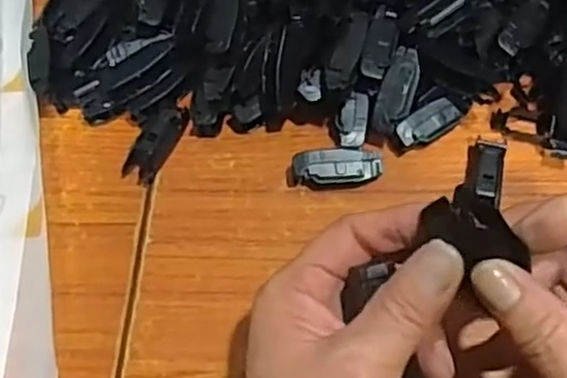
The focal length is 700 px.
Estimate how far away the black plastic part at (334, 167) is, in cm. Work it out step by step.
Edge pixels: (287, 170), (382, 164)
Actual size ≈ 5.2 cm
Size in pixels = sqrt((382 - 287)^2 + (170 - 164)^2) = 95 px
Distance from the camera = focal length * actual size / size in pixels = 700 * 5.2 / 95 = 38.3 cm
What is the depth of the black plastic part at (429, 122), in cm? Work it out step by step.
Edge pixels: (399, 141), (456, 104)
Actual size ≈ 3.7 cm
Size in pixels = sqrt((456 - 399)^2 + (141 - 104)^2) = 68 px
Distance from the camera = focal length * actual size / size in pixels = 700 * 3.7 / 68 = 38.1 cm
